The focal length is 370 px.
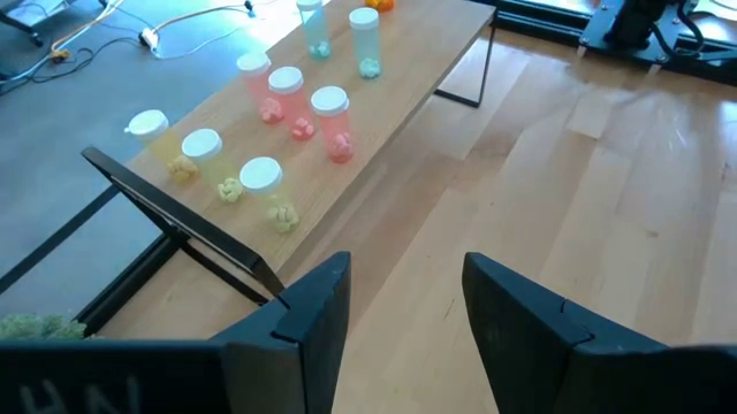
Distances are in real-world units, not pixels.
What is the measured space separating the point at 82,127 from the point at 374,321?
1.79m

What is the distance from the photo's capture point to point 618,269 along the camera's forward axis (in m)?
0.40

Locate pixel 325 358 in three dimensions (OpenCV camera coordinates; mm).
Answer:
(-10, 32, 82)

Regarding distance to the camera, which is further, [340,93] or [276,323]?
[340,93]

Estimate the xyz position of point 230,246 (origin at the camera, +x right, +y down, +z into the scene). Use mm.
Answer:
(-97, 25, 256)

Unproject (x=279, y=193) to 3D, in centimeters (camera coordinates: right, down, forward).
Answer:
(-6.6, -1.2, 26.7)

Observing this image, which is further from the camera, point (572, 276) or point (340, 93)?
point (572, 276)

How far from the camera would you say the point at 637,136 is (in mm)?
503

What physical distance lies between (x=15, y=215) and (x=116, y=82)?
29.23 inches

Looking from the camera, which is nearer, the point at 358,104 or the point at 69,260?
the point at 358,104

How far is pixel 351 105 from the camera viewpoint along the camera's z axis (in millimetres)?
371

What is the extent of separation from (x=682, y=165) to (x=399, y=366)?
17.20 inches

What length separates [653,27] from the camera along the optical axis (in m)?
0.54

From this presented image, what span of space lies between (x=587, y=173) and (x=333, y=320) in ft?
1.61

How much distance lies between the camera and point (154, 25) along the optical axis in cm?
201.2

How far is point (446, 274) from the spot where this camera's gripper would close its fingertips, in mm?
315

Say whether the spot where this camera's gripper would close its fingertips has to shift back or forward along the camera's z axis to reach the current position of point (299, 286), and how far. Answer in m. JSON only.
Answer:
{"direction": "back", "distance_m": 0.027}

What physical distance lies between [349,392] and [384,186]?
251mm

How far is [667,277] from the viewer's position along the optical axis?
0.39 meters

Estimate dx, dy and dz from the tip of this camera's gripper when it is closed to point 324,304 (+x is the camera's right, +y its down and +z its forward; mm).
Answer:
(-20, 0, -34)

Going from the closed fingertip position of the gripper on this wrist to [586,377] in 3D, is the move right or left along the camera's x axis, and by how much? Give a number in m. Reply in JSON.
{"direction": "right", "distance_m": 0.022}

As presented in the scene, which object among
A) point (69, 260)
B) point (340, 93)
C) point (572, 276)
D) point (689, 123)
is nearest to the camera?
point (340, 93)

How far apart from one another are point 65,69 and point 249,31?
93.0 centimetres

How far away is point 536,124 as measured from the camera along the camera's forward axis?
1.748 ft

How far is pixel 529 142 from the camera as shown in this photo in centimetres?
51.5

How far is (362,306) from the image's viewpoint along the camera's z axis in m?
0.40

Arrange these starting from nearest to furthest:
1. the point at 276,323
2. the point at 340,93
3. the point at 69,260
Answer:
the point at 276,323, the point at 340,93, the point at 69,260
